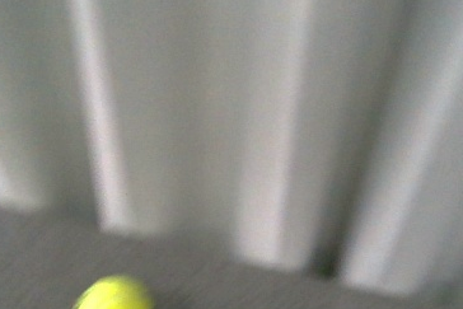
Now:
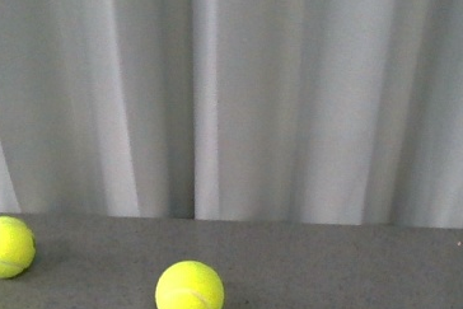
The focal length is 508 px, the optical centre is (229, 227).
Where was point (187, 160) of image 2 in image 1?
[350, 210]
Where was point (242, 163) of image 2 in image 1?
[427, 237]
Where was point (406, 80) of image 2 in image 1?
out of view
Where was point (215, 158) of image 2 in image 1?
[395, 231]
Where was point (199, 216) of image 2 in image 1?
[349, 277]
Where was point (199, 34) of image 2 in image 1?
[423, 80]
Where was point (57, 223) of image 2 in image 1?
[177, 258]
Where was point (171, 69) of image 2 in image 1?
[362, 106]
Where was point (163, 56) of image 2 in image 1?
[357, 91]
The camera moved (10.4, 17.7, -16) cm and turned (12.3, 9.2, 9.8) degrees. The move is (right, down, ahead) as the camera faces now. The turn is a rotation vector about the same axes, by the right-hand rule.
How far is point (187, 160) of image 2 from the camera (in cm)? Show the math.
In image 1: (350, 210)
Lens distortion: small
Corrected for the turn = (350, 210) rotated by (-12.3, -9.2, -9.8) degrees = (272, 305)
Shift in y = 305 - 160 = 145 px
Pixels from centre = 305 - 227 = 78 px
Depth = (focal length * move down - pixels from centre * move ahead) / shift = (508 * 17.7 - 78 * (-16)) / 145 = (8991.6 - (-1248)) / 145 = 10239.6 / 145 = 70.6 cm
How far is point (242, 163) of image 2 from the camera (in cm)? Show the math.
In image 1: (427, 237)
Lens distortion: small
Corrected for the turn = (427, 237) rotated by (-12.3, -9.2, -9.8) degrees = (349, 318)
Shift in y = 318 - 163 = 155 px
Pixels from centre = 318 - 227 = 91 px
Depth = (focal length * move down - pixels from centre * move ahead) / shift = (508 * 17.7 - 91 * (-16)) / 155 = (8991.6 - (-1456)) / 155 = 10447.6 / 155 = 67.4 cm
